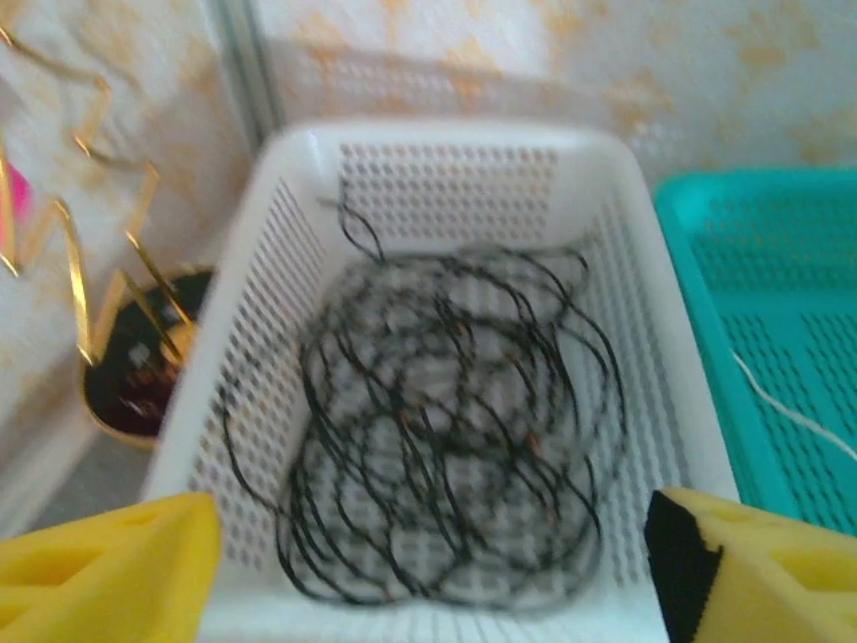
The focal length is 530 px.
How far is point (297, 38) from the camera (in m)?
0.49
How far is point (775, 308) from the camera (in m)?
0.41
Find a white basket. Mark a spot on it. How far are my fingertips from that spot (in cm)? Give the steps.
Where the fingertips would meet: pixel (428, 517), depth ≈ 9.4 cm
White basket: pixel (545, 186), depth ≈ 41.3 cm
Forward = object depth − fingertip depth = 41.3 − 9.4 = 31.9 cm
Right of the fingertips ≈ 9.6 cm
Down from the fingertips ≈ -14.1 cm
Straight-line distance = √(forward² + right² + down²) = √(31.9² + 9.6² + (-14.1)²) = 36.2 cm
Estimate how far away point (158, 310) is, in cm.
41.0
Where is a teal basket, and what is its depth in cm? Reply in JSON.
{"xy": [763, 241], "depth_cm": 38.7}
